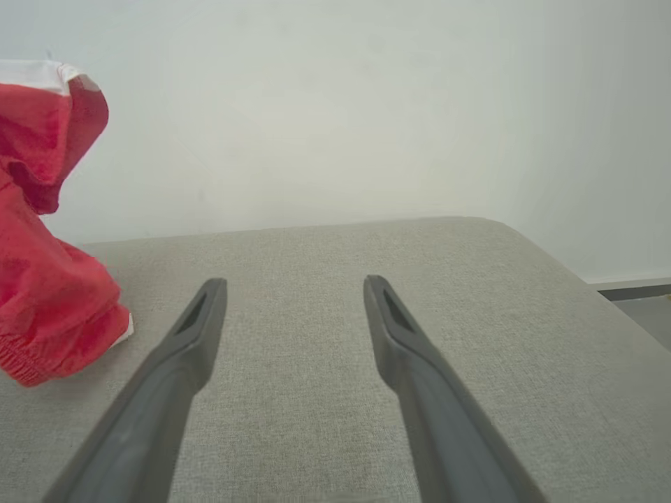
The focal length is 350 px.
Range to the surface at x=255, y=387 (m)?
0.246m.
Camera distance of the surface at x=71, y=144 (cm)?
21.4cm.
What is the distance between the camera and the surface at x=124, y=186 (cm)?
59.6cm.
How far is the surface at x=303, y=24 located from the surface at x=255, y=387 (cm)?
53.2cm.
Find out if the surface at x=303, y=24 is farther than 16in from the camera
Yes.
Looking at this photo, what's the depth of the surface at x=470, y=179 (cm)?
67.9cm.
